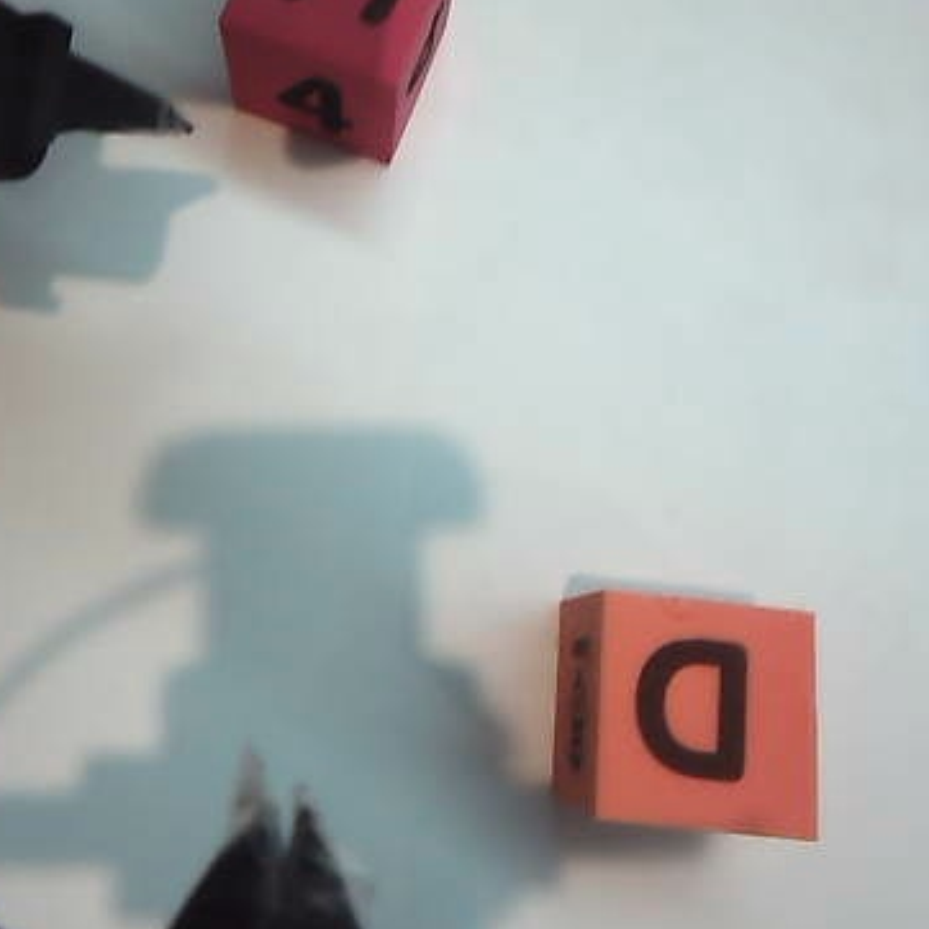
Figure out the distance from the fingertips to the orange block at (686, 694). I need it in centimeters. roughly 19.1 cm
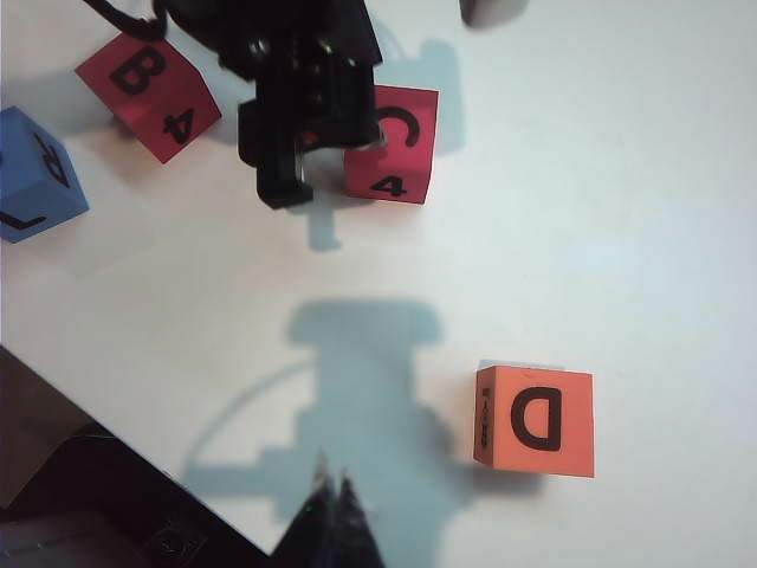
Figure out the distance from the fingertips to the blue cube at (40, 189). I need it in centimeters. roughly 28.8 cm
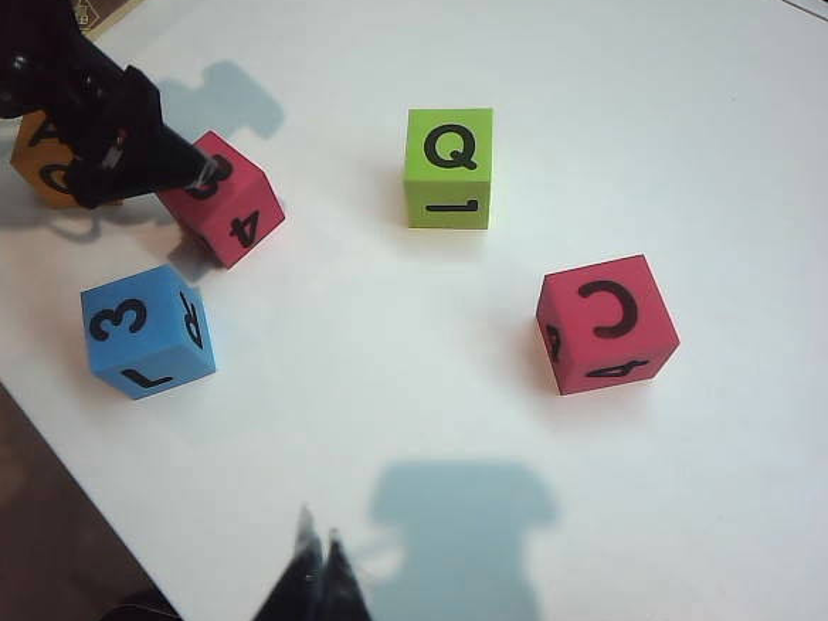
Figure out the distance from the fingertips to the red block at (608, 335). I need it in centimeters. roughly 24.7 cm
